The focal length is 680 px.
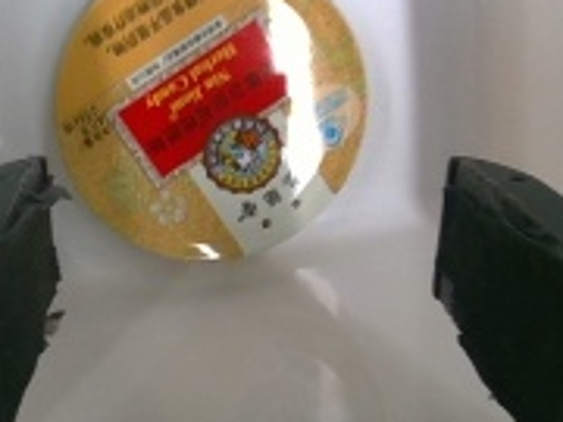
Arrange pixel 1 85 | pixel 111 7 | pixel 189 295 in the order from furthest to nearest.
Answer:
1. pixel 189 295
2. pixel 1 85
3. pixel 111 7

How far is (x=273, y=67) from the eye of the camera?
145 mm

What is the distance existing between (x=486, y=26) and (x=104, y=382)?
0.139 meters

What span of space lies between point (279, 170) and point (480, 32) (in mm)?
71

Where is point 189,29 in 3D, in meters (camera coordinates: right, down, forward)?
(-0.019, -0.038, 0.138)

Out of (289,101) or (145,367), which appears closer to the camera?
(289,101)

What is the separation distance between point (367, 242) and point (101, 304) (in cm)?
7.4

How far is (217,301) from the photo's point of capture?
0.188 meters

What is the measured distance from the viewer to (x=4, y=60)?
155 mm

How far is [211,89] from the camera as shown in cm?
14.3

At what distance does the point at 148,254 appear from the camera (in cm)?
17.8

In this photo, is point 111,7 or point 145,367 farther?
point 145,367

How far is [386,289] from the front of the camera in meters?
0.199

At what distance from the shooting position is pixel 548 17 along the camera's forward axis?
7.32 inches

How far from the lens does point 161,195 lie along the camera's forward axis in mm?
147

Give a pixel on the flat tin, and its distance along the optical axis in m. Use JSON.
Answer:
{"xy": [214, 101], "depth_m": 0.144}

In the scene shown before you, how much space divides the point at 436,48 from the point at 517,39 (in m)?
0.023

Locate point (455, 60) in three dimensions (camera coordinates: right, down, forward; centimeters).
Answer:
(4.5, -4.0, 18.2)
